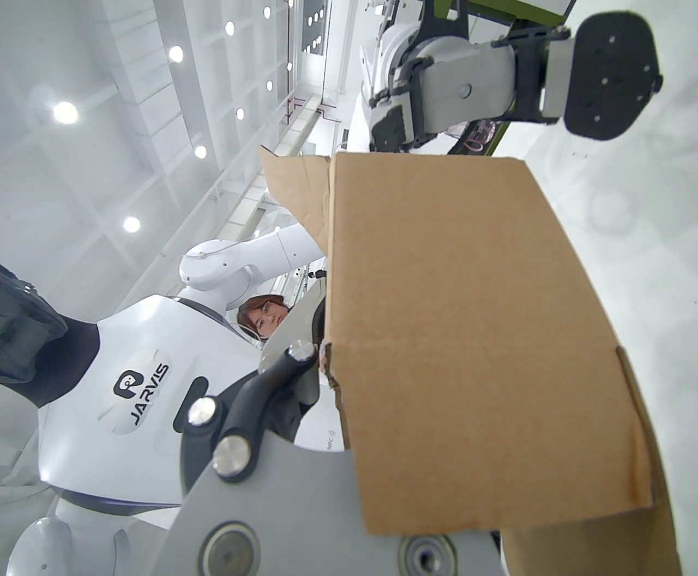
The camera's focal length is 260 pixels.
* **3D distance between the broad carton @ (463, 339) and pixel (173, 186) (meters):** 5.6
* **pixel (145, 373) camera distance (meters):** 0.3
* **farther from lens, the broad carton @ (463, 339) or pixel (63, 283):** pixel (63, 283)
